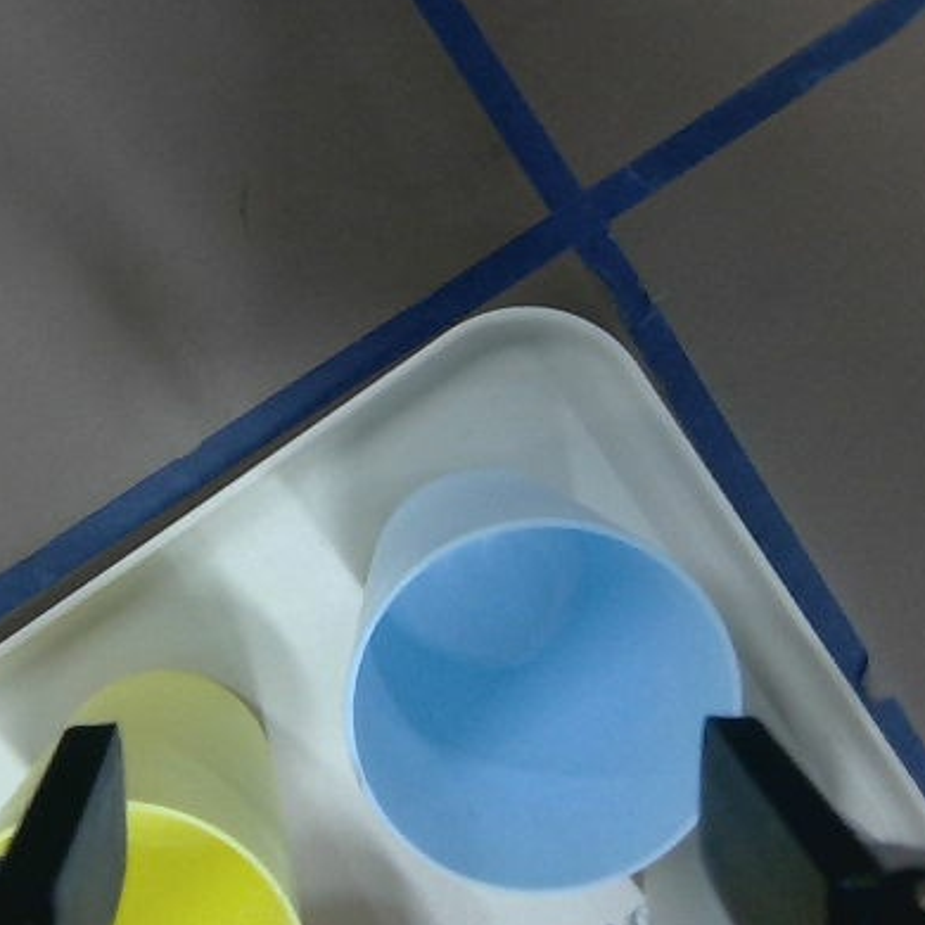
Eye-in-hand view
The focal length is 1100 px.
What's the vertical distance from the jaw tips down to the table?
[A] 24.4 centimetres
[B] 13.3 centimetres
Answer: [B] 13.3 centimetres
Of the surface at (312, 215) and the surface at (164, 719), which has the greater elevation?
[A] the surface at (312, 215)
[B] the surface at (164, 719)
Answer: [B] the surface at (164, 719)
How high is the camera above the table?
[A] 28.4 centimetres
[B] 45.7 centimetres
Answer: [A] 28.4 centimetres
